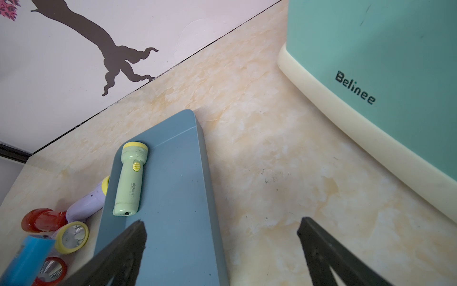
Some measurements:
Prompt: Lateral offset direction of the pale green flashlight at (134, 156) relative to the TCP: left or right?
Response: To grasp the pale green flashlight, the jaws have to slide left.

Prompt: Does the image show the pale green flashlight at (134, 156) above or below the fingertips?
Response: The pale green flashlight at (134, 156) appears above the fingertips in the image.

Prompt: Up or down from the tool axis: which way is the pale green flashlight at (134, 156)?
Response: In the gripper frame, the vertical direction toward the pale green flashlight at (134, 156) is down.

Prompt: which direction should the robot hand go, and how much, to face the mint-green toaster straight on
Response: The end effector points straight at the mint-green toaster after shifting 120 millimeters right and 86 millimeters up.

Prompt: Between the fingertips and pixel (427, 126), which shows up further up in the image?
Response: Pixel (427, 126) is further up in the image.

